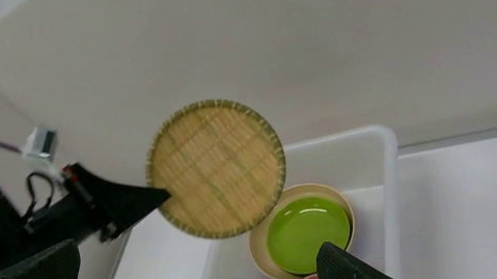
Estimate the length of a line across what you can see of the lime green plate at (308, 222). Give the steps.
Physical span: about 15.2 cm
Edges: (274, 261), (340, 206)
Span in the image = sqrt((340 - 274)^2 + (261 - 206)^2) = 86 px
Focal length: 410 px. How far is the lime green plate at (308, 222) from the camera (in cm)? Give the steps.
Depth = focal length * physical span / span in the image = 410 * 15.2 / 86 = 72.5 cm
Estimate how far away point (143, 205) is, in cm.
49.3
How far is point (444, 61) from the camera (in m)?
0.61
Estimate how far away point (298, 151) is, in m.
0.73
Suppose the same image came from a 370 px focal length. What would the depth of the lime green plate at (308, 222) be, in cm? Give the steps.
Depth = focal length * physical span / span in the image = 370 * 15.2 / 86 = 65.4 cm
